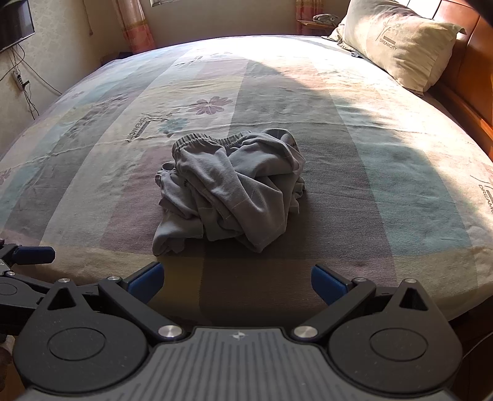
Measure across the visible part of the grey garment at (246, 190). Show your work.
Real size ≈ 18.3 cm
Endpoints: (161, 194), (304, 188)
Apparent size = √((304 − 161)² + (194 − 188)²) = 143 px
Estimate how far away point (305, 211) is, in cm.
30.3
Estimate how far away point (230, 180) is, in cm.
23.4
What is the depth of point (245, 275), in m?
0.259
